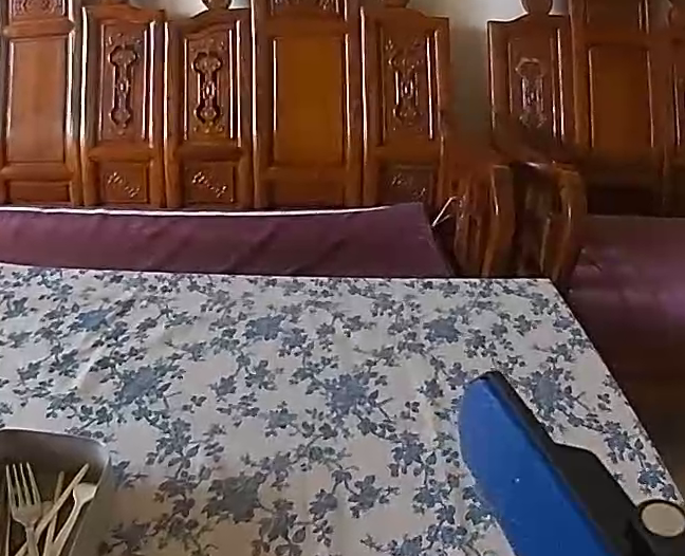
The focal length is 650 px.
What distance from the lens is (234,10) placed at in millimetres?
1493

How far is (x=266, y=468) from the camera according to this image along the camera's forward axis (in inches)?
23.69

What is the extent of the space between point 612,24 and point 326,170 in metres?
0.85

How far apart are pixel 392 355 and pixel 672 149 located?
1198 mm

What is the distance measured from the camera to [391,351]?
0.81 meters

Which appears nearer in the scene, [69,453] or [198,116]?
[69,453]

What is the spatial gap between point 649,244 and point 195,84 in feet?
3.77

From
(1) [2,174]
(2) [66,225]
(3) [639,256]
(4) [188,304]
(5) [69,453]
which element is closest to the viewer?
(5) [69,453]

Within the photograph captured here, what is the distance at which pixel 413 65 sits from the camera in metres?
1.52

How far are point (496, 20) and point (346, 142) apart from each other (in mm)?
510

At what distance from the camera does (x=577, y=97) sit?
1.54m

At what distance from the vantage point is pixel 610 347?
1090 millimetres

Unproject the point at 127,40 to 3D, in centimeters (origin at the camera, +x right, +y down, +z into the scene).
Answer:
(-52.9, -59.7, 149.6)

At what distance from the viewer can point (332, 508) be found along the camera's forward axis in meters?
0.56

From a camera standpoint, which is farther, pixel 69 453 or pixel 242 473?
pixel 242 473

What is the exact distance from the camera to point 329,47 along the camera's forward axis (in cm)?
151.0

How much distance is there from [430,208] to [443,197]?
0.05 metres

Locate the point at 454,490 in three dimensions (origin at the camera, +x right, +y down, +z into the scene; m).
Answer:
(0.110, 0.198, 0.583)

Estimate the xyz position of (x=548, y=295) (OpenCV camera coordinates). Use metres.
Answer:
(0.310, 0.031, 0.946)

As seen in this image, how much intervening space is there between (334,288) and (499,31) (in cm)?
92.7

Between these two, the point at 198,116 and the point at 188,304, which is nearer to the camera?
the point at 188,304

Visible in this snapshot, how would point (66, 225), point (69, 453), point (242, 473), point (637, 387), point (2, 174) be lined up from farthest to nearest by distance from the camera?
1. point (2, 174)
2. point (66, 225)
3. point (637, 387)
4. point (242, 473)
5. point (69, 453)

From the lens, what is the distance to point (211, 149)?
1.55 meters
